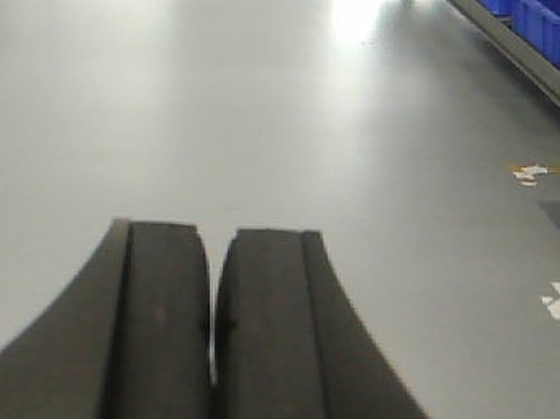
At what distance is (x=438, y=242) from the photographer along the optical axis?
1.85 m

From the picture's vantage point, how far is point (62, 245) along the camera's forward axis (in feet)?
5.59

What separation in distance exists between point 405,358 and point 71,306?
4.855 ft

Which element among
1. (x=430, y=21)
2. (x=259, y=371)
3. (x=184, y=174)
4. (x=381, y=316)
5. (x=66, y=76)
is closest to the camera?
(x=259, y=371)

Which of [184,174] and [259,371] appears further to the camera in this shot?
[184,174]

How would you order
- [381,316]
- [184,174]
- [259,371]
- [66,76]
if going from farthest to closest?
[66,76]
[184,174]
[381,316]
[259,371]

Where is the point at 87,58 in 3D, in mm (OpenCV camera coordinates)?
(-644, -504, 2609)

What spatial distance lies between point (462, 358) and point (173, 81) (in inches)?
52.73

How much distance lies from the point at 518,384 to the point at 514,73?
4.940 ft

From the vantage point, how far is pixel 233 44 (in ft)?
9.24

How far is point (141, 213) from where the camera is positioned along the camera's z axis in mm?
1843

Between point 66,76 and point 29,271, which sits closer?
point 29,271

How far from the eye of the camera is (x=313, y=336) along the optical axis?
3.67 inches

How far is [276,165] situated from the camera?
2090 mm

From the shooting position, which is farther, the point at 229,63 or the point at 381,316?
the point at 229,63

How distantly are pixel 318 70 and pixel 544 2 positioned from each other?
71.5 cm

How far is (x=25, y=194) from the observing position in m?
1.87

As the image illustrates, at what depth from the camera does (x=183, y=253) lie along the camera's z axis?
0.11m

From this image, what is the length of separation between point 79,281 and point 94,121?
2.19 m

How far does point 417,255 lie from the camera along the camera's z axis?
71.07 inches

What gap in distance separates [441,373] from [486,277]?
32.5 cm

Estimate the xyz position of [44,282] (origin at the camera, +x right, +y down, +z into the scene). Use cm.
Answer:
(-47.2, 14.9, 159.8)

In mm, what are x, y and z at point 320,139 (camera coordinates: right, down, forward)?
(114, -195, 2237)
